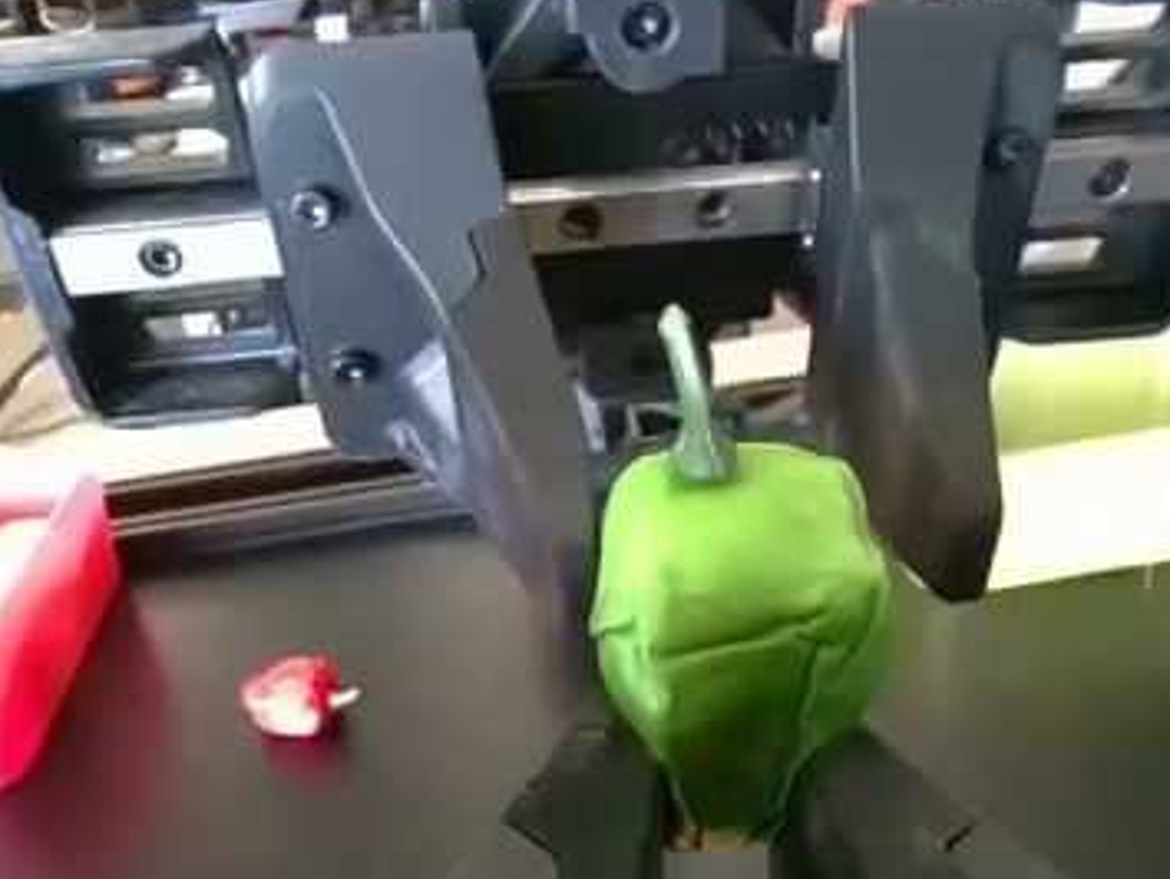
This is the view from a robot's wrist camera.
true width of the red pepper near <292, 695> = 3.8 cm
deeper object, the red pepper near <292, 695> vs the green pepper near <741, 616> = the red pepper
